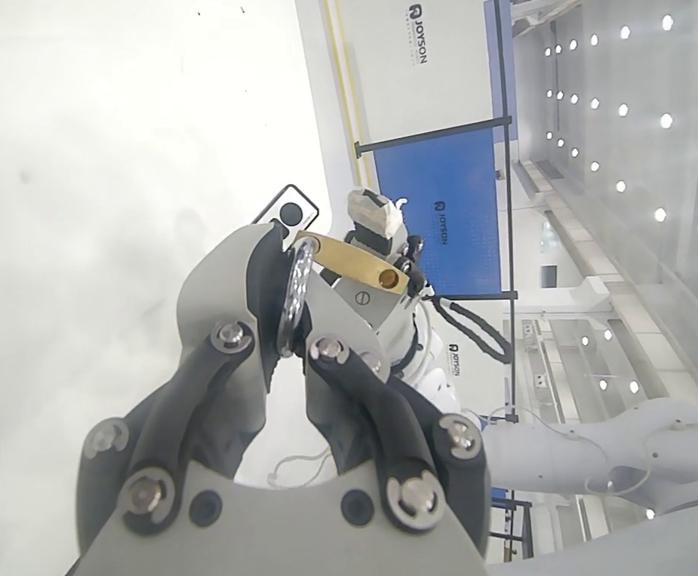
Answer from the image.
Please tell me the depth of point 485,170 as seen from the camera. Give it in meters. Digits only. 2.9
what depth is point 548,355 at
Give it in meters. Digits only. 5.6
Tell me how far into the scene point 207,195 sits, measured from the camera. Give it in meters. Digits only. 0.3
Does point 428,115 fall at a range of less than 4 m from the camera? Reply YES or NO. YES.
